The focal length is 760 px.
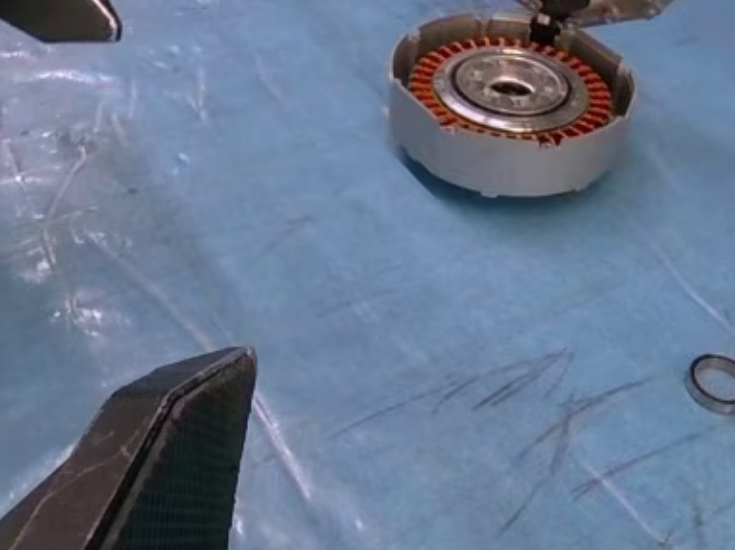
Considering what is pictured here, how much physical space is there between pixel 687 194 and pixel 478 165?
92mm

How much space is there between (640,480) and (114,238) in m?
0.188

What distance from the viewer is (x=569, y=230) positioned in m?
0.275

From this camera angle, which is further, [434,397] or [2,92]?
[2,92]

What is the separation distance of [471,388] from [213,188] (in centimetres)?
12.9

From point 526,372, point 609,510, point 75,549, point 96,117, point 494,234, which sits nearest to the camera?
point 75,549

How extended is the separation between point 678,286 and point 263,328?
5.56 inches

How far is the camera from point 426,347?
234mm

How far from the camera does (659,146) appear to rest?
1.042 ft

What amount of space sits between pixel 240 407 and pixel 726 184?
263mm

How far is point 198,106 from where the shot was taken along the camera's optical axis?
1.083 feet

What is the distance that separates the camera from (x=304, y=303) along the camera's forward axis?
0.248m

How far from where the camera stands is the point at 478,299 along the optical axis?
0.249 meters

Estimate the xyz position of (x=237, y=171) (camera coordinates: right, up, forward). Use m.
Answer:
(-0.050, 0.040, 0.299)

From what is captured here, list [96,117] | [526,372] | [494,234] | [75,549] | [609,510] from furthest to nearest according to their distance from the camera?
[96,117]
[494,234]
[526,372]
[609,510]
[75,549]

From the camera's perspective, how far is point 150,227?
27.4 cm

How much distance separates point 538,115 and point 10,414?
196 mm

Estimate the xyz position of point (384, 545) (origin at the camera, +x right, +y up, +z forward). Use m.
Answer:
(0.005, -0.068, 0.189)

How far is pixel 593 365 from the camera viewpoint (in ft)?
0.753

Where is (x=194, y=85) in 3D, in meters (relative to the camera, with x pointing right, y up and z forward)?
(-0.075, 0.083, 0.341)

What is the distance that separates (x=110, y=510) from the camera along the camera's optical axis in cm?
6.8

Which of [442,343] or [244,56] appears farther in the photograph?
[244,56]

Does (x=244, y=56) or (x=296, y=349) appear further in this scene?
(x=244, y=56)
